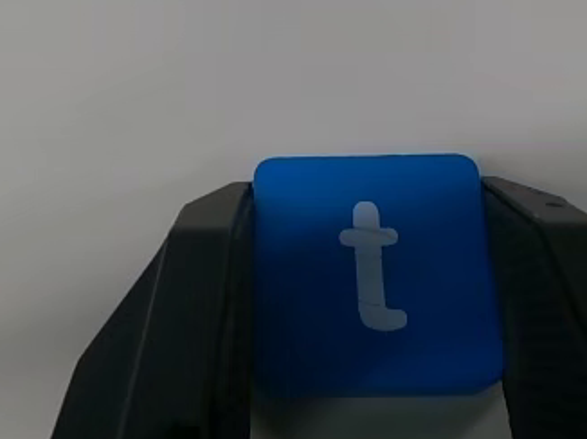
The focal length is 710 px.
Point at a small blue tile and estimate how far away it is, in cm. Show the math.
Pixel: (375, 295)
Endpoints: (375, 157), (378, 395)
Apparent size = √((378 - 375)² + (395 - 157)²) = 238 px
True size ≈ 3.0 cm
Distance from the camera = focal length · true size / apparent size = 710 · 3.0 / 238 = 8.9 cm
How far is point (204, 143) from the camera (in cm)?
11.9
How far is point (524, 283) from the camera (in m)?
0.078
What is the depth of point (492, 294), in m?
0.088
